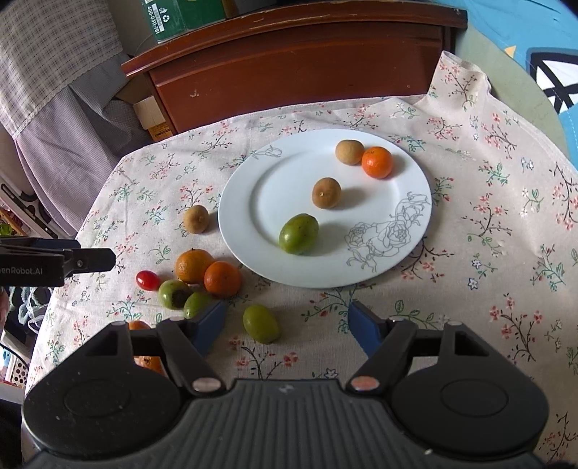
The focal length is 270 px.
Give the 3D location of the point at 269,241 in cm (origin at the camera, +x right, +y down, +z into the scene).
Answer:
(-1.4, -0.1, 23.5)

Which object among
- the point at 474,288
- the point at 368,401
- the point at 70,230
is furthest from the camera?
the point at 70,230

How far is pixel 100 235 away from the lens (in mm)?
309

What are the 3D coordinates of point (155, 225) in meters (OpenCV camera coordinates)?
(-0.155, -0.020, 0.295)

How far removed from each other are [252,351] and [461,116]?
14.82 inches

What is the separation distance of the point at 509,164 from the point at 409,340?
0.882 feet

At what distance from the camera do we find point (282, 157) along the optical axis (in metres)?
0.297

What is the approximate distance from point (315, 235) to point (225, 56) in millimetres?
284

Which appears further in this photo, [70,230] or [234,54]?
[70,230]

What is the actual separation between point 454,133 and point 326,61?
7.70 inches

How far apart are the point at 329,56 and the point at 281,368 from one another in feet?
1.193

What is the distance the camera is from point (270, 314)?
184 mm

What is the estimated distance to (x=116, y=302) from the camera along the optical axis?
0.772 ft

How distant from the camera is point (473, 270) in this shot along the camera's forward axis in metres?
0.177

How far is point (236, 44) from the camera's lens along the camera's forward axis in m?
0.282

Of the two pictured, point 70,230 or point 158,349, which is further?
point 70,230

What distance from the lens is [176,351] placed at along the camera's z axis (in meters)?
0.070

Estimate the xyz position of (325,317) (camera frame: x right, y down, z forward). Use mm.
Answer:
(30, 55, 192)

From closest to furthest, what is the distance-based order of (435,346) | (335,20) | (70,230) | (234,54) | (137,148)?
(435,346), (335,20), (234,54), (137,148), (70,230)

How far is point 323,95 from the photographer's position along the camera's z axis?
346mm

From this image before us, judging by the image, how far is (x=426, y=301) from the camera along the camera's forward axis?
17.7 centimetres

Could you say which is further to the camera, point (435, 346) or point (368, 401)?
point (435, 346)

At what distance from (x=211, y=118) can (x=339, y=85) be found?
0.660ft
